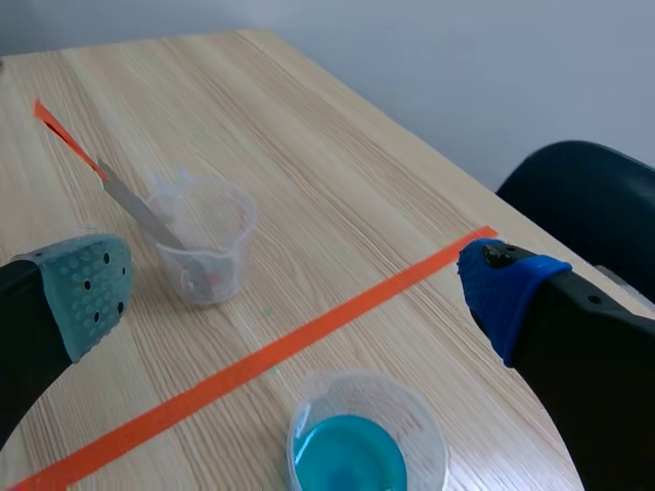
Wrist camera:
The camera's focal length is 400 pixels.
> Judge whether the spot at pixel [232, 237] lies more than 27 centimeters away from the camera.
Yes.
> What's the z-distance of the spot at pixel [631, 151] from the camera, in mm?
Approximately 1016 millimeters.
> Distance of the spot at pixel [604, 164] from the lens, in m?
I'd say 0.522 meters.
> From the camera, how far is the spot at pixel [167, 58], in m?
I'd estimate 0.690 meters.
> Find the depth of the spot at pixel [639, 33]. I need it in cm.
Approximately 81.3 centimeters.
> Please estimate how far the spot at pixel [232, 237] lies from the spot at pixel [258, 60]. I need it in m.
About 0.446 meters apart.
